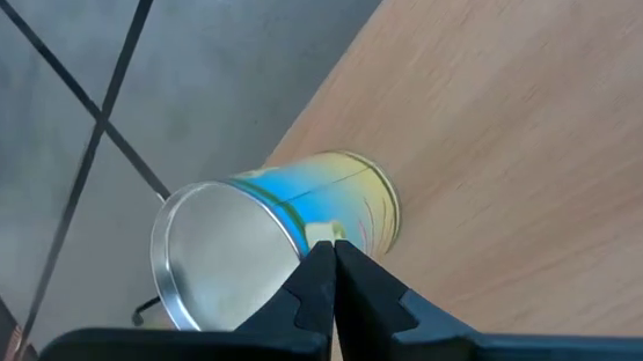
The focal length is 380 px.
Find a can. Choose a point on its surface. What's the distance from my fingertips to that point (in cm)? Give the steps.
Where the fingertips would meet: at (330, 257), depth ≈ 11.0 cm
Can: at (241, 223), depth ≈ 13.3 cm
Forward = object depth − fingertip depth = 13.3 − 11.0 = 2.3 cm
Right of the fingertips ≈ -2.9 cm
Down from the fingertips ≈ -0.8 cm
Total distance = √(forward² + right² + down²) = √(2.3² + (-2.9)² + (-0.8)²) = 3.8 cm
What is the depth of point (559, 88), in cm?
14.7
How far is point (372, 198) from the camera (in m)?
0.169
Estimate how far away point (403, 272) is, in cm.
19.6
